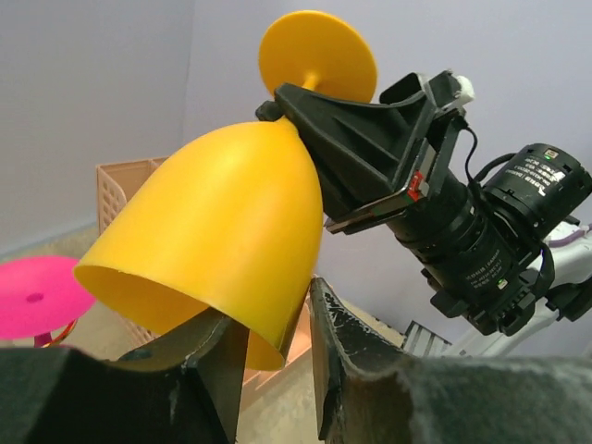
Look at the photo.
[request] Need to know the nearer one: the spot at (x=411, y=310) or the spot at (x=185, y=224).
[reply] spot at (x=185, y=224)
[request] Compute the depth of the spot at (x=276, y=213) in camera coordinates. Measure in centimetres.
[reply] 12.6
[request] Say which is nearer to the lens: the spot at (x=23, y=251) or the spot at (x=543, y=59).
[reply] spot at (x=543, y=59)
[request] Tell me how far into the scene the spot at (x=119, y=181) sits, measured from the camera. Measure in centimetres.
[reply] 54.2
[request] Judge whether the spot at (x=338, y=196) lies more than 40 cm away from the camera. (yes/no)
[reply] no
